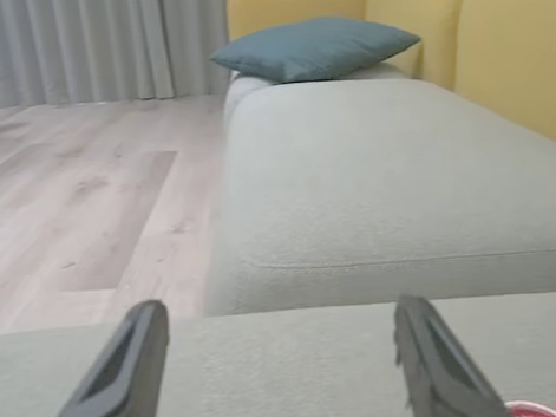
I want the one farther from the camera, point (358, 371) or point (92, 212). Answer in a sentence.
Point (92, 212) is further away.
At what distance from the camera does point (72, 131) appear? Tell me briefly.
2.95 meters.
ok so point (299, 213) and point (56, 97), which one is further away from the camera in this shot
Answer in a sentence.
That would be point (56, 97).
Can you tell how far point (54, 258) is from the camera? Tell me briefly.
Looks like 1.46 meters.
how far away is point (56, 97) from point (92, 212)
Answer in a sentence.
It's about 2.25 meters.
Depth of point (411, 208) from the viewer? Answer in a sentence.
It's roughly 0.66 meters from the lens.
